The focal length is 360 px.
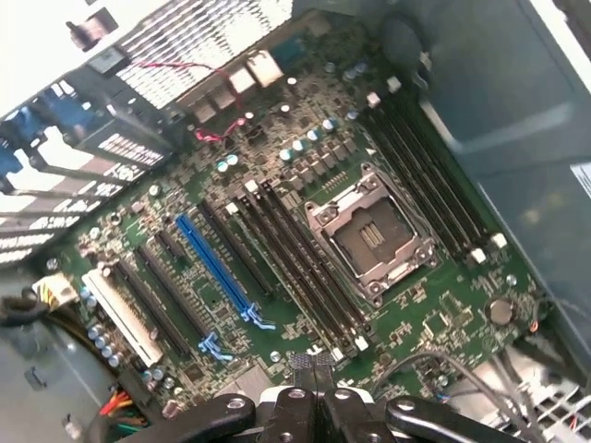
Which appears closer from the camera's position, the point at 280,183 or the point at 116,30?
the point at 116,30

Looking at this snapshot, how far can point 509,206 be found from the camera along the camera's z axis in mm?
274

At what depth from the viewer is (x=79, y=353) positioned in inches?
11.03

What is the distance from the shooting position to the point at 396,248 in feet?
0.974

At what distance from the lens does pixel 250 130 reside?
0.292m

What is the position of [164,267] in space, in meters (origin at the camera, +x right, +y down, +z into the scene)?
(-0.105, 0.034, 0.295)

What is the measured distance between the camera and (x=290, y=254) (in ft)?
0.973

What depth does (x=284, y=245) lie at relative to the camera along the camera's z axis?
0.296 m

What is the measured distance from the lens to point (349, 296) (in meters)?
0.297

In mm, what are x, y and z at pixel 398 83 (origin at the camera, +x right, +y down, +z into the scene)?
(79, -109, 277)

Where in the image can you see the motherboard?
[305,184]

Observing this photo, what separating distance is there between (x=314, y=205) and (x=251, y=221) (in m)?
0.052

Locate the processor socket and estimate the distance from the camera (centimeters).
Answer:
[369, 235], 29.8 centimeters

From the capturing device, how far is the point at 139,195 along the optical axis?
292 mm

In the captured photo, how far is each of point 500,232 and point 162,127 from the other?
283mm

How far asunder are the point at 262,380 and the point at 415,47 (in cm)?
27.7

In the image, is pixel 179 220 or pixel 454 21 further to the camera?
pixel 179 220

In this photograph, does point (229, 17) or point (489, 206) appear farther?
point (489, 206)

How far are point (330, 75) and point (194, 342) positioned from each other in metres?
0.245
